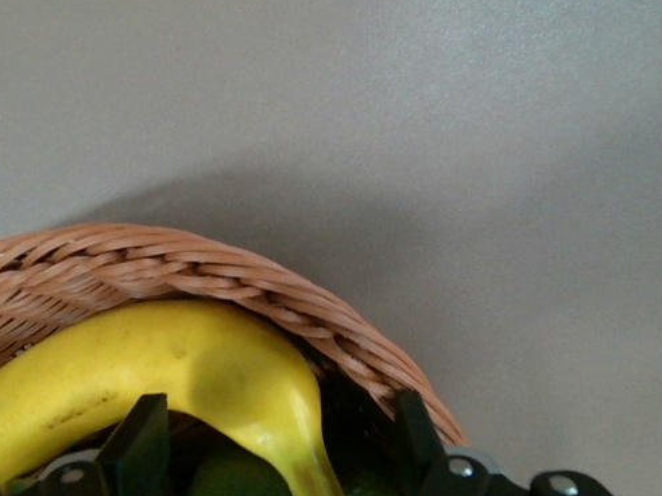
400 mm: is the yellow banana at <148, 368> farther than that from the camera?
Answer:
Nope.
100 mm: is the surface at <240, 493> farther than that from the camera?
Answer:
Yep.
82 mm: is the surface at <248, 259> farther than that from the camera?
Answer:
Yep.
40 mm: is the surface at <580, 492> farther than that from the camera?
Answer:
Yep.
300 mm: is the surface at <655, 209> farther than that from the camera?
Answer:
Nope.
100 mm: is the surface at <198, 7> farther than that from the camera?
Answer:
Yep.
